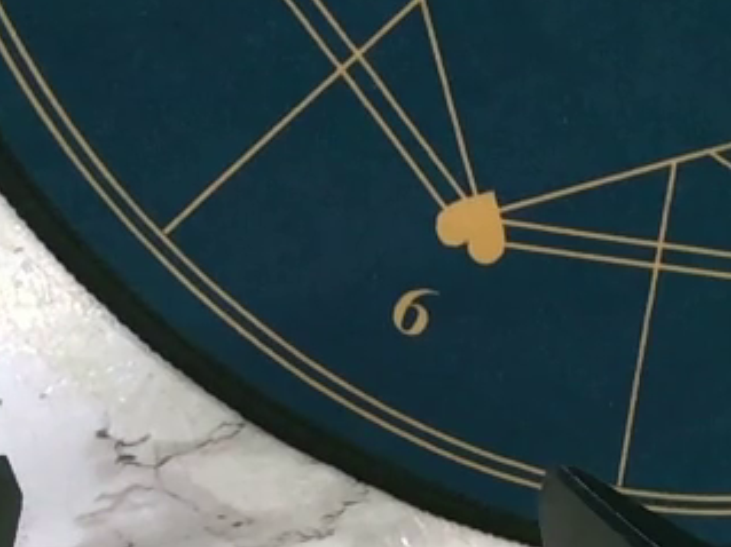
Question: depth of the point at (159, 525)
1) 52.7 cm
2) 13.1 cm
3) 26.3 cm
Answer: 3) 26.3 cm

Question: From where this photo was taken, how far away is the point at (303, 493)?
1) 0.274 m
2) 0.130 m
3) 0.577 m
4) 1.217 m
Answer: 1) 0.274 m

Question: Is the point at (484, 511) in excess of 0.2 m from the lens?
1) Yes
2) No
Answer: 1) Yes

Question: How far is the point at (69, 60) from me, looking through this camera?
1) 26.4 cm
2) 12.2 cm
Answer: 1) 26.4 cm

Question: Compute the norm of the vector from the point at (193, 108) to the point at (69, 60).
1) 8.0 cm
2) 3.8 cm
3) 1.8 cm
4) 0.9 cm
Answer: 2) 3.8 cm

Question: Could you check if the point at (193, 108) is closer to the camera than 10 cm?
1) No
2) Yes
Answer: 1) No

